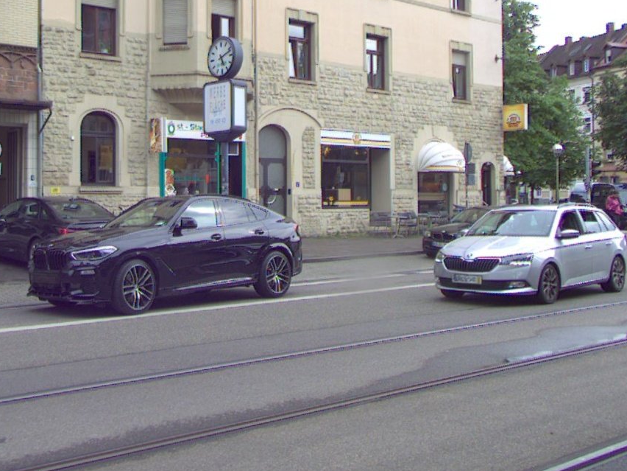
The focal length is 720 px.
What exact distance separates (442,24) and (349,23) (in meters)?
5.38

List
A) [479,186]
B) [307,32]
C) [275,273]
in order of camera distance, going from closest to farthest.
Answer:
[275,273]
[307,32]
[479,186]

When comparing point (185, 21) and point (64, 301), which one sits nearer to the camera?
point (64, 301)

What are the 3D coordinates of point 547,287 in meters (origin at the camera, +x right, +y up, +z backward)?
(3.45, -0.73, -11.98)

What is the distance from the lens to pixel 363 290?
41.0 ft

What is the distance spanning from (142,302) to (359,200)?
54.8 feet

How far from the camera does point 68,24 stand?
1834cm

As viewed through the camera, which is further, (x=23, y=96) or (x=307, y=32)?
(x=307, y=32)

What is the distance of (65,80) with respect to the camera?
18.4 meters

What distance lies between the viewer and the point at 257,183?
2367 cm

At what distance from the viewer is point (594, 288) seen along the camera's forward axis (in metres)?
12.9

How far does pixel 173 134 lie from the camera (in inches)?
1006

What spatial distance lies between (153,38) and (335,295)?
11.4 metres

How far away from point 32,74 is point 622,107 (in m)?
40.2

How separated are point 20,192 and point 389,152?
573 inches

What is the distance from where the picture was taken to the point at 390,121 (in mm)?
27834

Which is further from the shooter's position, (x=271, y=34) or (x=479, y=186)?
(x=479, y=186)

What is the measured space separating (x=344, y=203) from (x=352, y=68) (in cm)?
467

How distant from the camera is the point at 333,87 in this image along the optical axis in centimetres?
2569

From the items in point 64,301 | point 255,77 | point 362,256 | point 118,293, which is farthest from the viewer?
point 255,77

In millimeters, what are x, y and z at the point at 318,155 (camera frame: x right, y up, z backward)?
(119, 2649, -25265)

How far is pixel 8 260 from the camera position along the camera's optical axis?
565 inches

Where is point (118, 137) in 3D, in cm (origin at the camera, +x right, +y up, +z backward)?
(-542, 262, -1967)
